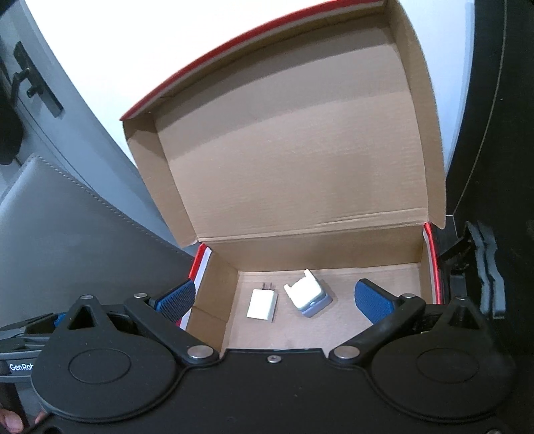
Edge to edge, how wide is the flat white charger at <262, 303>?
~4.1 cm
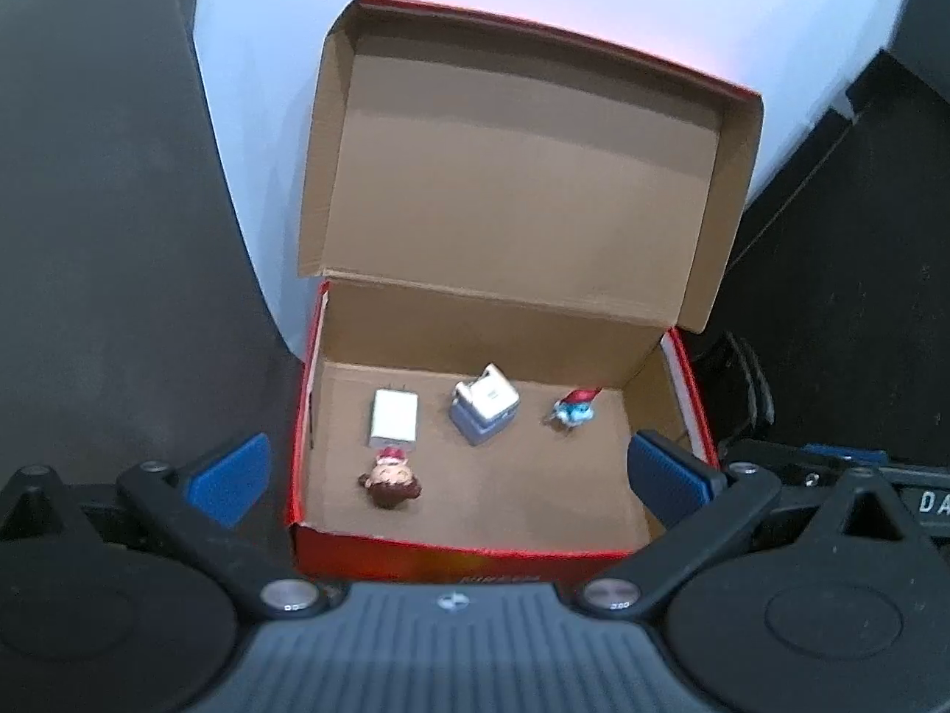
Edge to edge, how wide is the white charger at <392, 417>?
~3.9 cm
